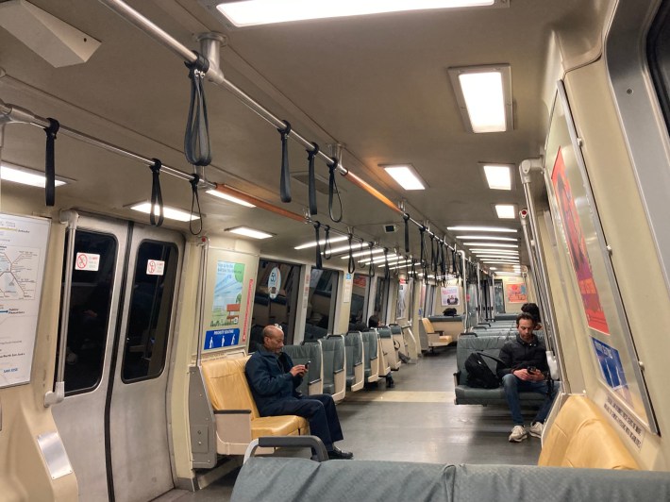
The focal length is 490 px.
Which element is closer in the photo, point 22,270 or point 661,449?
point 661,449

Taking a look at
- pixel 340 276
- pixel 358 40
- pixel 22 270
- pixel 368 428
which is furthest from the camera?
pixel 340 276

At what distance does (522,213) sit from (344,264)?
239 inches

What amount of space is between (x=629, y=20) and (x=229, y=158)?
2605 mm

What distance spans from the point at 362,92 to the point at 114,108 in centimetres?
133

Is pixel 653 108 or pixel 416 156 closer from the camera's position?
pixel 653 108

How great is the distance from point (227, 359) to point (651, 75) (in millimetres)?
5049

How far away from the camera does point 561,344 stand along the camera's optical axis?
3432 millimetres

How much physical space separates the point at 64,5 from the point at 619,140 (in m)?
2.01

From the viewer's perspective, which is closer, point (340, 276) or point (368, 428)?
point (368, 428)

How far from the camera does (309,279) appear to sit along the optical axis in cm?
861

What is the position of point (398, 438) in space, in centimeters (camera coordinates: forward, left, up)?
(619, -81, -238)

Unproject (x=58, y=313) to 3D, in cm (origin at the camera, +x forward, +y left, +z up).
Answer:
(389, 221, -50)

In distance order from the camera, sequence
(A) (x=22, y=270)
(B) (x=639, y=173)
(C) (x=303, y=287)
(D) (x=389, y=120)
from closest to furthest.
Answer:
(B) (x=639, y=173)
(D) (x=389, y=120)
(A) (x=22, y=270)
(C) (x=303, y=287)

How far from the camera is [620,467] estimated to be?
1722 millimetres

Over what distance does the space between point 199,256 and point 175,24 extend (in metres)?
3.74

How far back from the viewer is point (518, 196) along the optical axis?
5352mm

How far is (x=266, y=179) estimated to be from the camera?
13.6 ft

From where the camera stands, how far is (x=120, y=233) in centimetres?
466

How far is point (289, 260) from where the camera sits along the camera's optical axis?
7852 mm

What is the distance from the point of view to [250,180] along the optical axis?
13.6ft

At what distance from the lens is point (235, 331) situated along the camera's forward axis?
6.17 meters

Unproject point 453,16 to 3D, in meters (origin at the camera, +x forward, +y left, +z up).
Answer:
(1.91, -0.46, 0.92)
